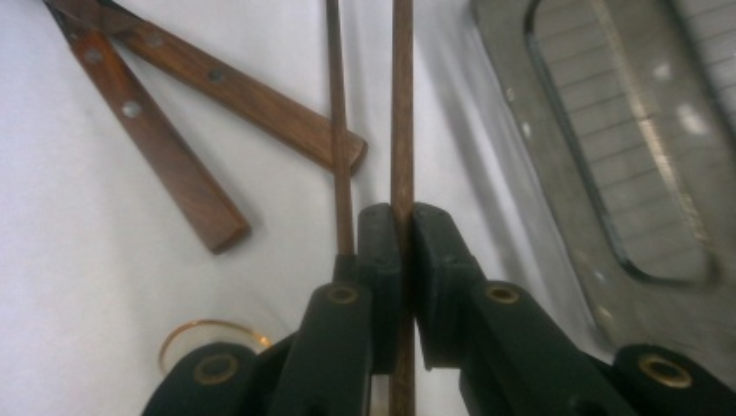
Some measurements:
Could you figure out which of the point at (x=85, y=110) and the point at (x=669, y=103) is farther away?
Answer: the point at (x=85, y=110)
distance the point at (x=551, y=247) and the point at (x=85, y=110)
Answer: 18.6cm
How far from the camera would you say the point at (x=518, y=61) is?
Answer: 12.6cm
Is the gap between the camera and the point at (x=372, y=127) smaller than 20cm?
Answer: yes
Which sits in front relative to the camera, the point at (x=551, y=247) or the point at (x=381, y=255)?
Answer: the point at (x=381, y=255)
please estimate depth for the point at (x=188, y=300)
Answer: 13.8cm
